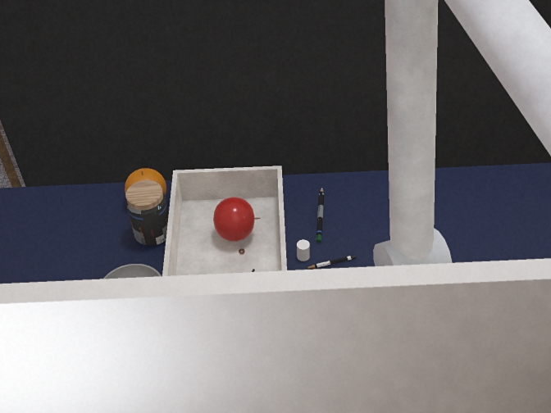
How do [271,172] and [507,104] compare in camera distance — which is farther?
[507,104]

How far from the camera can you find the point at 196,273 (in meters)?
1.263

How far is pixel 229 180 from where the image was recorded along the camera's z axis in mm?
1354

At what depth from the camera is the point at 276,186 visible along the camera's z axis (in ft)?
4.489

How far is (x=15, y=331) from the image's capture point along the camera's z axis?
580 mm

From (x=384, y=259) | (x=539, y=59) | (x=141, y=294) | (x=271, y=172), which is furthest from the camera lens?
(x=271, y=172)

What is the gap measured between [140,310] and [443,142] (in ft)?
4.563

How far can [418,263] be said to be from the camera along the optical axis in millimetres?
994

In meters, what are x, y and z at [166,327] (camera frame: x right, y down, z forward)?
(-0.088, 0.097, 0.583)

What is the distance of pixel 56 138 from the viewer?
1781 mm

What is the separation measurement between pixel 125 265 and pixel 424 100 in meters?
0.617

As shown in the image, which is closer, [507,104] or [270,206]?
[270,206]

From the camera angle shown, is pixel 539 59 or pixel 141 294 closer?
pixel 141 294

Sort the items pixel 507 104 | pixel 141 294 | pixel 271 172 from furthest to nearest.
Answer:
pixel 507 104
pixel 271 172
pixel 141 294

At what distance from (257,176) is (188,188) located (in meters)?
0.134

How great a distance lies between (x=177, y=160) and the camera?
184.4cm

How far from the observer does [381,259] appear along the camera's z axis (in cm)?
102.6

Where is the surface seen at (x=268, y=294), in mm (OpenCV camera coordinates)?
(-5, 67, 557)

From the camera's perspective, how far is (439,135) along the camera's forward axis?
181.5 cm

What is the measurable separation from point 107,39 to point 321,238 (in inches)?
26.68

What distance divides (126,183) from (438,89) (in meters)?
0.788

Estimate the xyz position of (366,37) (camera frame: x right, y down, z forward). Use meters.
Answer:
(0.200, -0.373, 1.605)

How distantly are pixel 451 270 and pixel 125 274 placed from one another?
0.790 m
